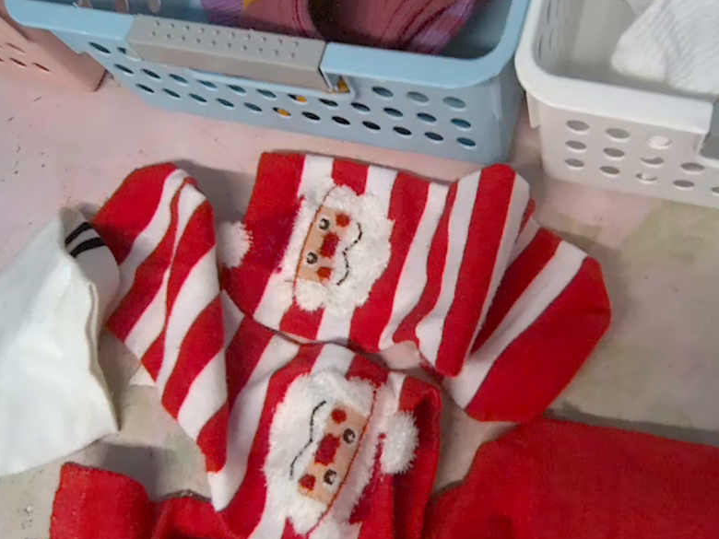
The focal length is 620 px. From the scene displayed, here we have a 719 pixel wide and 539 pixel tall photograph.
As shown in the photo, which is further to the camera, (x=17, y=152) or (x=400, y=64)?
(x=17, y=152)

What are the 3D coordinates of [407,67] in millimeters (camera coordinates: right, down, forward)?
(18, -64, 213)

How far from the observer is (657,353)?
0.797 ft

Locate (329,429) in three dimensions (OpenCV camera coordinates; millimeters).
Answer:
(-10, 59, 249)

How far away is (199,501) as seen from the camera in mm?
277

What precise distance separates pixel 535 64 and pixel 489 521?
0.503 feet

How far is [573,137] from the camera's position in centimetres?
23.2

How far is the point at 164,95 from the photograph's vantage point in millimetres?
325

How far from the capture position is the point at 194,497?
27.9 cm

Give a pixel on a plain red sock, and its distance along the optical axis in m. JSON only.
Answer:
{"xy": [607, 537], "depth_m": 0.217}

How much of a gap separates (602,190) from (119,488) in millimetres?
237

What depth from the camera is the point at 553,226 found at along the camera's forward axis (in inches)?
10.64

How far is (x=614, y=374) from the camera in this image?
0.24 meters

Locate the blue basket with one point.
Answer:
[243, 81]

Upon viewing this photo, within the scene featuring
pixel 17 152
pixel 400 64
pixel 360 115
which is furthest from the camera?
pixel 17 152

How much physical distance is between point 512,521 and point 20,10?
10.59 inches

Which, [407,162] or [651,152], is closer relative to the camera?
[651,152]

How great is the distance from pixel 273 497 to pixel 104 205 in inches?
6.54

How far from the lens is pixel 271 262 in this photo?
0.972 ft
